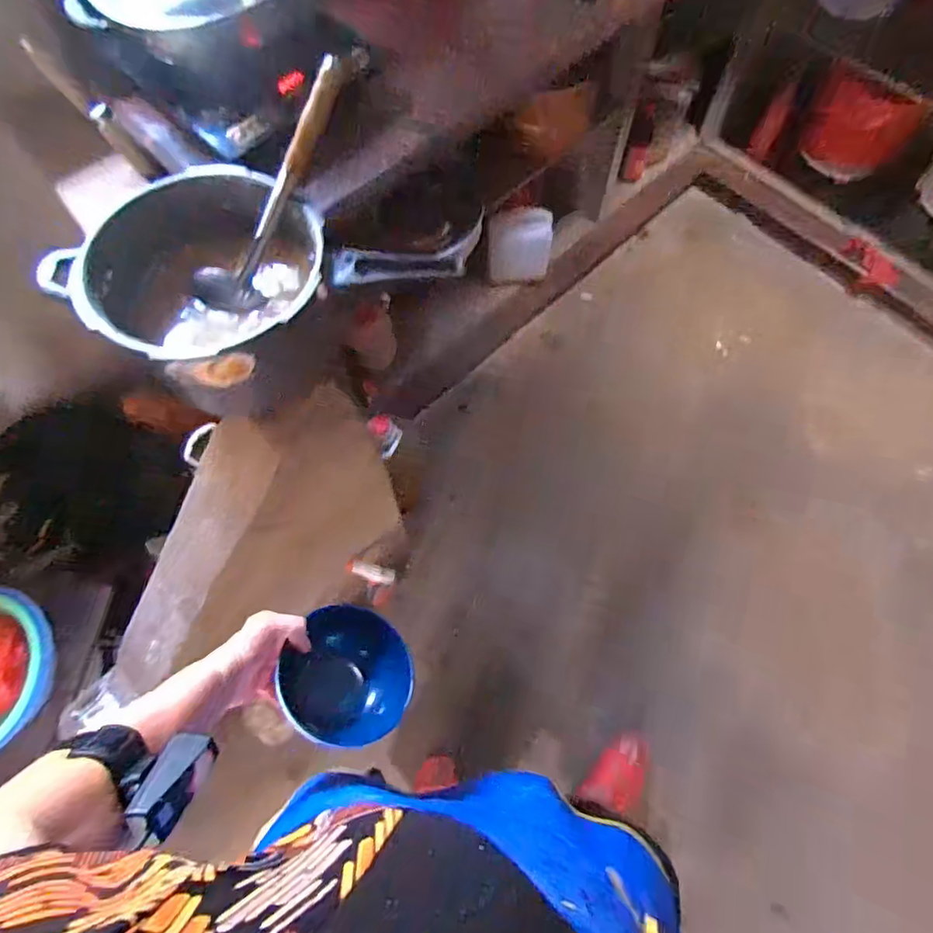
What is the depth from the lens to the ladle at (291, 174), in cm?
63.7
